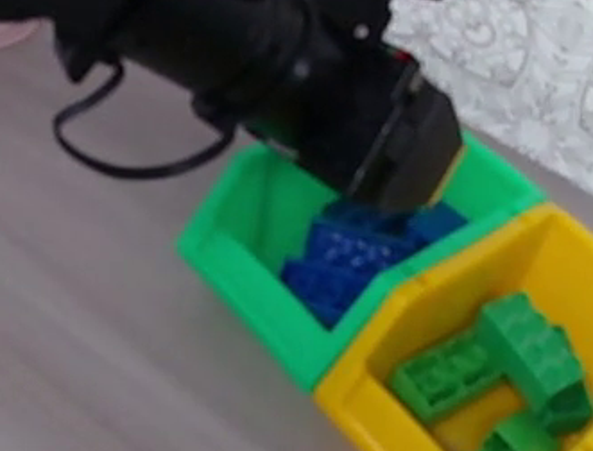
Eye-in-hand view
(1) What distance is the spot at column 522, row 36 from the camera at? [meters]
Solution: 0.578 meters
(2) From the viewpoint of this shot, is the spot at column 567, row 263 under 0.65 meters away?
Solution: Yep
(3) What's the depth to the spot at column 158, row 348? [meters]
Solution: 0.400 meters
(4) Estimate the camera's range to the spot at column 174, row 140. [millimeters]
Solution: 539 millimeters
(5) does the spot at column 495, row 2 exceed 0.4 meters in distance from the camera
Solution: Yep
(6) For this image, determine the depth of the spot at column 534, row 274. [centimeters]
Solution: 43.6 centimeters
